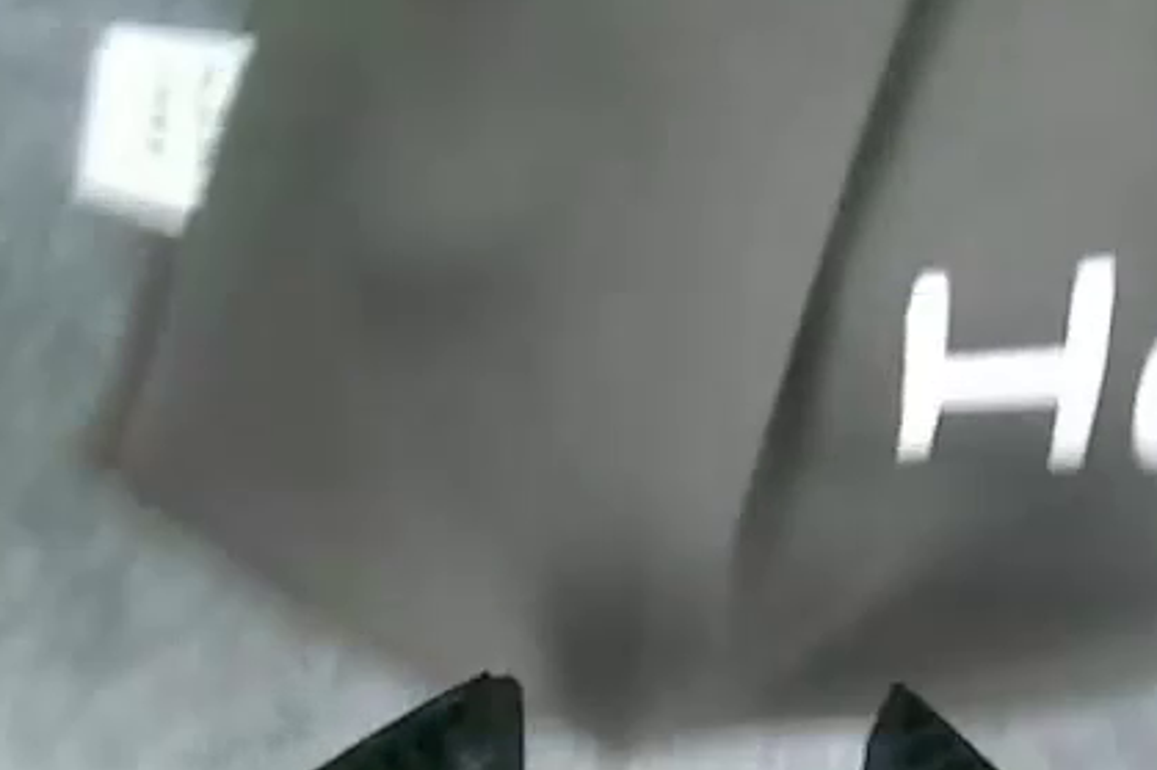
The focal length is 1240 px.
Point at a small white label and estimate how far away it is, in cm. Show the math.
Pixel: (161, 122)
Edges: (116, 217), (179, 28)
Size in the image = √((179 - 116)² + (217 - 28)²) = 199 px
Actual size ≈ 2.4 cm
Distance from the camera = focal length × actual size / size in the image = 1240 × 2.4 / 199 = 15.0 cm
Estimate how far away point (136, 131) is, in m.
0.14
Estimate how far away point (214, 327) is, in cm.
14.9
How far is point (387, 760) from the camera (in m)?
0.12
